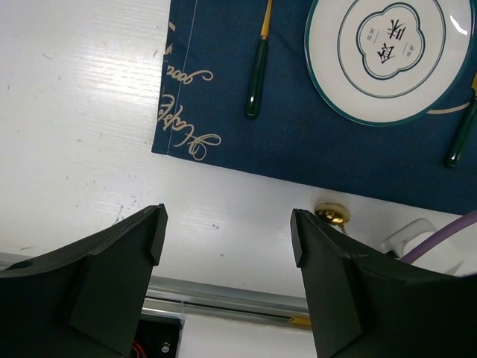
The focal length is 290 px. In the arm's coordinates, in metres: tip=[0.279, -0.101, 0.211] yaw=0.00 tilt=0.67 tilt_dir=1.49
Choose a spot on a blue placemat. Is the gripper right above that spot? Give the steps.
Blue placemat: pixel (299, 142)
Going straight down, the gripper lands at: (223, 159)
Error right in the image ≈ 0.087 m
Error up in the image ≈ 0.020 m
Image right, in the arm's axes = (cos(yaw), sin(yaw)) = (cos(0.00), sin(0.00)) = (1.000, 0.000)
Image up, in the arm's axes = (-sin(yaw), cos(yaw)) = (0.000, 1.000)
Move = error right × image right + error up × image up = 0.087 × (1.000, 0.000) + 0.020 × (0.000, 1.000) = (0.087, 0.020) m
New position = tip + move = (0.279, -0.101) + (0.087, 0.020) = (0.366, -0.081) m
Length of the move = √(0.087² + 0.020²) = 0.089 m
Lined up (within 0.02 m)? 0.089 ≥ 0.02, so no
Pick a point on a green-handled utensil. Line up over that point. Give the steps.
Green-handled utensil: pixel (463, 134)
Going straight down, the gripper lands at: (223, 159)
Error right in the image ≈ 0.282 m
Error up in the image ≈ 0.030 m
Image right, in the arm's axes = (cos(yaw), sin(yaw)) = (cos(0.00), sin(0.00)) = (1.000, 0.000)
Image up, in the arm's axes = (-sin(yaw), cos(yaw)) = (0.000, 1.000)
Move = error right × image right + error up × image up = 0.282 × (1.000, 0.000) + 0.030 × (0.000, 1.000) = (0.282, 0.030) m
New position = tip + move = (0.279, -0.101) + (0.282, 0.030) = (0.561, -0.071) m
Length of the move = √(0.282² + 0.030²) = 0.284 m
Lined up before moving (within 0.02 m)? 0.284 ≥ 0.02, so no
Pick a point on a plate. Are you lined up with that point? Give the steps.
Plate: pixel (384, 59)
Going straight down, the gripper lands at: (223, 159)
Error right in the image ≈ 0.177 m
Error up in the image ≈ 0.112 m
Image right, in the arm's axes = (cos(yaw), sin(yaw)) = (cos(0.00), sin(0.00)) = (1.000, 0.000)
Image up, in the arm's axes = (-sin(yaw), cos(yaw)) = (0.000, 1.000)
Move = error right × image right + error up × image up = 0.177 × (1.000, 0.000) + 0.112 × (0.000, 1.000) = (0.177, 0.112) m
New position = tip + move = (0.279, -0.101) + (0.177, 0.112) = (0.456, 0.011) m
Length of the move = √(0.177² + 0.112²) = 0.209 m
Lined up (within 0.02 m)? 0.209 ≥ 0.02, so no
